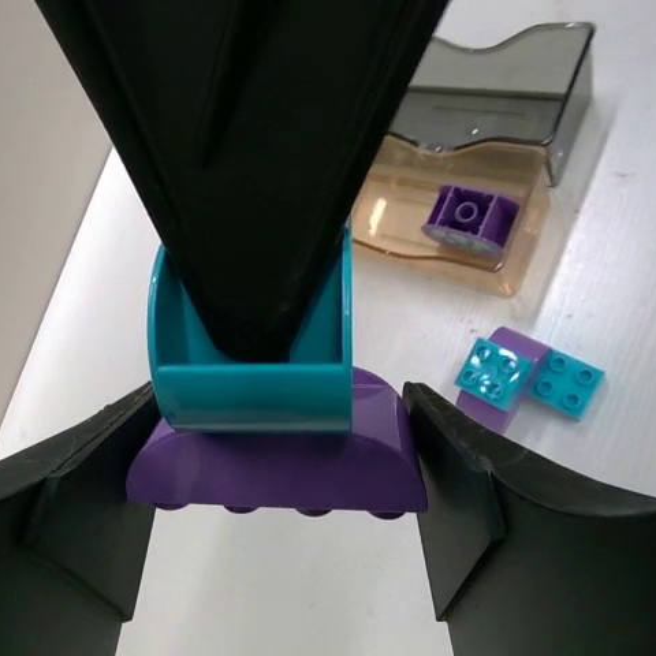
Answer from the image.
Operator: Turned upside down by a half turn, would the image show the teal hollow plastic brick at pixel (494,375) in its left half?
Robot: yes
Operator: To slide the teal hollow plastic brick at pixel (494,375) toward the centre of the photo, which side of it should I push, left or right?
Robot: right
